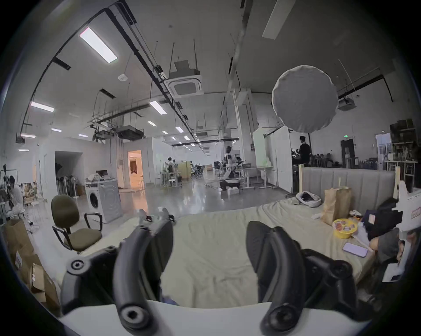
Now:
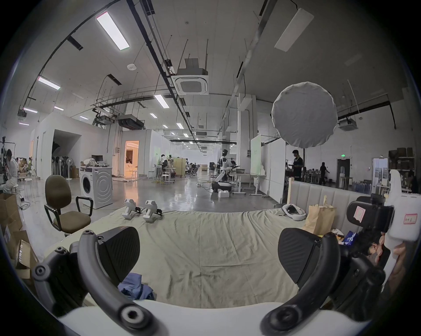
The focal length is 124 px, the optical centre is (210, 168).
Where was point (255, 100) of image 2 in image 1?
[251, 93]
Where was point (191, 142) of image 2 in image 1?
[192, 144]
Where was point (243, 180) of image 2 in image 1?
[251, 174]
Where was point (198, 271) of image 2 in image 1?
[222, 275]
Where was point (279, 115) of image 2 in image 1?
[279, 102]
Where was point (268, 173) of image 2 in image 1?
[275, 164]
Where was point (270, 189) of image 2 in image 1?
[278, 180]
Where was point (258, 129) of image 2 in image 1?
[258, 122]
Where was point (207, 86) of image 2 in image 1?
[201, 85]
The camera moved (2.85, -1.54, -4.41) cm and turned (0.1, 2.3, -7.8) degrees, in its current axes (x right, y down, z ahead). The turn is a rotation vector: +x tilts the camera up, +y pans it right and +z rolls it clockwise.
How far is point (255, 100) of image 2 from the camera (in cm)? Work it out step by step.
Same point in image 1: (251, 93)
Lens distortion: too large to triangulate
Depth by eye: about 616.5 cm
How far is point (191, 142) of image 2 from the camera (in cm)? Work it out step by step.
Same point in image 1: (192, 144)
Lens distortion: small
With the camera's turn undone = (192, 144) rotated by (-0.1, -2.3, 7.8) degrees = (190, 142)
Shift in x = 190 - 191 = -1 px, too small to triangulate
Depth by eye: about 762.2 cm
